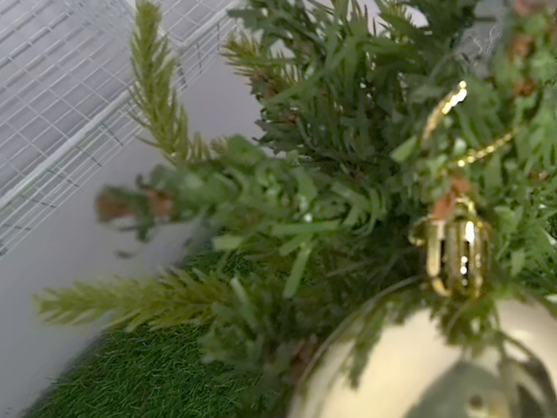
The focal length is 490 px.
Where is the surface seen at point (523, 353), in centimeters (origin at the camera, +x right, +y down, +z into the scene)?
(3.4, 2.0, 6.5)

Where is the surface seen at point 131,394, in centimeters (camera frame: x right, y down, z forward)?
(-11.1, 14.2, 48.9)

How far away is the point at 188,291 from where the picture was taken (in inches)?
5.95

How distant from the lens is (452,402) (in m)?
0.06

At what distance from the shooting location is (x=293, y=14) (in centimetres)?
11.1

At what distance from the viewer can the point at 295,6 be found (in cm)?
11.1

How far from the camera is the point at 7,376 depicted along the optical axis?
514mm

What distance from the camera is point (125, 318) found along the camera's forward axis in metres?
0.15

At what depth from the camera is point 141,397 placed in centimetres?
48.6

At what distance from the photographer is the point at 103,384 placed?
1.649 feet

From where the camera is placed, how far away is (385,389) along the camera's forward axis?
6.9 cm
